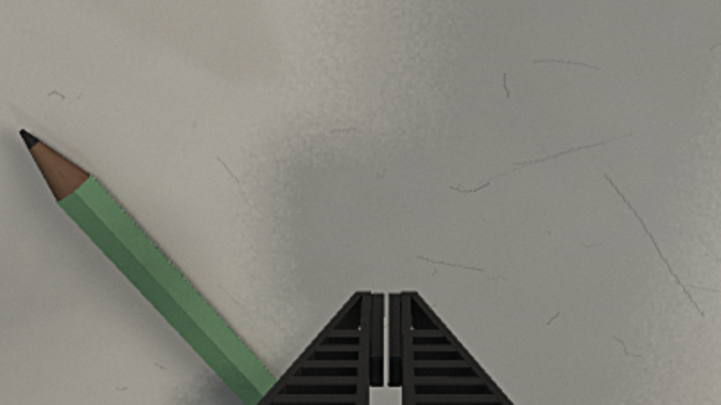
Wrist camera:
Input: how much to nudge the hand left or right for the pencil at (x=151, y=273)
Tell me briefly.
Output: Should be 5.2 cm to the left.
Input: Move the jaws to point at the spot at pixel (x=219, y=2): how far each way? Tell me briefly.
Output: 3.4 cm to the left and 4.5 cm up, roughly.
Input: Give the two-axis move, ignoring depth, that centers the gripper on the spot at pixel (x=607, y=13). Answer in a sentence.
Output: The offset is 4.6 cm to the right and 4.3 cm up.
